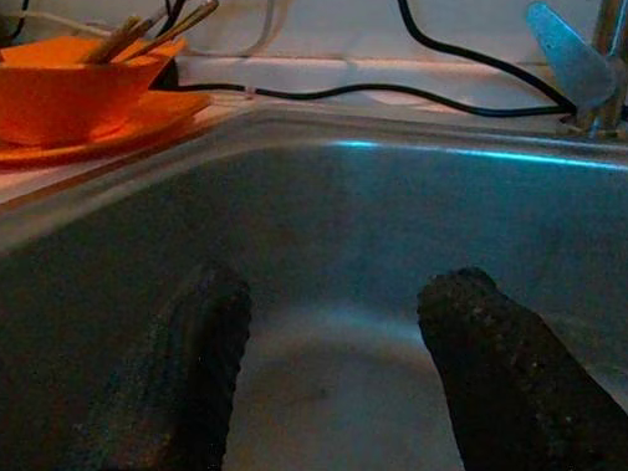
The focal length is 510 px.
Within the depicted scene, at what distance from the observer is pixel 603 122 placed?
0.32 meters

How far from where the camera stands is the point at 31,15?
1.922ft

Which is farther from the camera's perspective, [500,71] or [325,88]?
[325,88]

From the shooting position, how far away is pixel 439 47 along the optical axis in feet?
1.27

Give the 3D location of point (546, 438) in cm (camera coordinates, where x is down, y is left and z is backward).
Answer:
(2.5, -2.9, -6.2)

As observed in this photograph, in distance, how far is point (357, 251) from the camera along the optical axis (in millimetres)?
379

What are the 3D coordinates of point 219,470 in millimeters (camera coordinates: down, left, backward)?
(37, 15, -77)

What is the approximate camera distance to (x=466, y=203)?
1.115 ft

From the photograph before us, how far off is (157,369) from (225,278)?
31mm

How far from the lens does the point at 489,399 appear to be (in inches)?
2.99

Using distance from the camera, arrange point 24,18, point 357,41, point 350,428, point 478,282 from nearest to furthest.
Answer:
point 478,282, point 350,428, point 357,41, point 24,18

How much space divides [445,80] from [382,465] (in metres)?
0.29

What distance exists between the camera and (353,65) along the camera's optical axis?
435 millimetres

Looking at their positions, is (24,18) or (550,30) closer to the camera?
(550,30)

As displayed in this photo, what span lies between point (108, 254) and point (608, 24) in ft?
1.07

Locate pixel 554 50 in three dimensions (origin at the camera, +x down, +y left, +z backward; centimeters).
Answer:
(-10.9, -14.1, -29.8)

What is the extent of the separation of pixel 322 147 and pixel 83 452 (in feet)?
1.04

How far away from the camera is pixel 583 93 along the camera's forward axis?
11.89 inches

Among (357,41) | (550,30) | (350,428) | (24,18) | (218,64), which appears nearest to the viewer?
(550,30)

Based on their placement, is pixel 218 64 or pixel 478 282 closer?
pixel 478 282

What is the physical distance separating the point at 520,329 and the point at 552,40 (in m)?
0.28

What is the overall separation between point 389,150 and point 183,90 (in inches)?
10.61

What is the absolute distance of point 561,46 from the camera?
0.966 ft
